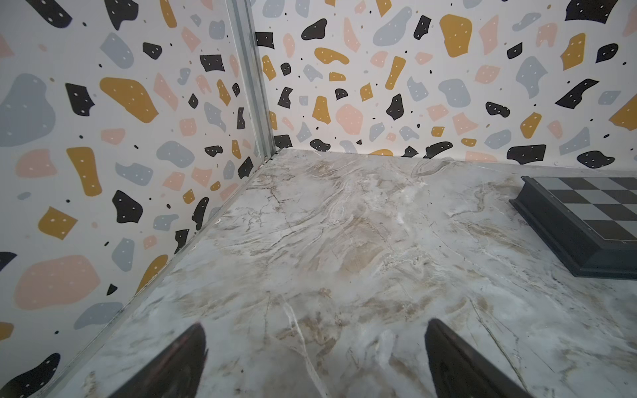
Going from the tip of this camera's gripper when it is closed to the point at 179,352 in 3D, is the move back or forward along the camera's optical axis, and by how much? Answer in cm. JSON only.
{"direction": "back", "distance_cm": 1.7}

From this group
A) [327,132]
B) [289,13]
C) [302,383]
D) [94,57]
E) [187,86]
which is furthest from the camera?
[327,132]

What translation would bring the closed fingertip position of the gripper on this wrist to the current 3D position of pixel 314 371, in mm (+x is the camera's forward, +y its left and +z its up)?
(84, 0, -72)

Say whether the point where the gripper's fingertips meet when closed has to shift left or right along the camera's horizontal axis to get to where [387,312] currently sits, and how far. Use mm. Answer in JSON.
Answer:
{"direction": "right", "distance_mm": 69}

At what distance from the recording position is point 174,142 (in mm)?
331

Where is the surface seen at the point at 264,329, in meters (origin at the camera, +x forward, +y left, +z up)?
(0.206, 0.047, -0.106)

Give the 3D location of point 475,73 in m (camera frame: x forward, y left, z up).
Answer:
(0.375, -0.269, 0.209)

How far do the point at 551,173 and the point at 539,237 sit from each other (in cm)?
19.0

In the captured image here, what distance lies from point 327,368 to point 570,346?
0.642 feet

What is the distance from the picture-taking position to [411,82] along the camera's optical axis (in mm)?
407

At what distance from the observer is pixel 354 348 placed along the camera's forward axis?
18.9cm

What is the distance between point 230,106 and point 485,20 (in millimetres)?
440

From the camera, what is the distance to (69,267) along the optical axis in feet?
0.764

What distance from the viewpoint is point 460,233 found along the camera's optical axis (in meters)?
0.276

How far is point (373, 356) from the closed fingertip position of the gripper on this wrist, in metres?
0.120

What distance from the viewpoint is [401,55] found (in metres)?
0.389

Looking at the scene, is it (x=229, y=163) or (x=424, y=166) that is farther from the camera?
(x=229, y=163)

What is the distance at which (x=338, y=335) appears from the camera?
197 mm

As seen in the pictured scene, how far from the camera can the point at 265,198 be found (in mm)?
367

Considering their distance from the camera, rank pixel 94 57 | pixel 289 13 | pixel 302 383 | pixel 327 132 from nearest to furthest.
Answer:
pixel 302 383 → pixel 94 57 → pixel 289 13 → pixel 327 132

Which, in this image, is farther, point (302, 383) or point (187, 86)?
point (187, 86)

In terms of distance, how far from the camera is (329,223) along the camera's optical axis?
0.309m

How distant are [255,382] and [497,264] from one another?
0.261 m

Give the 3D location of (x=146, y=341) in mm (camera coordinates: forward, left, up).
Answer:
(206, 156, -116)

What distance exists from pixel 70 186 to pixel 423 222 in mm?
404

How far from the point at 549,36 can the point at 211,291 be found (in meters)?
0.562
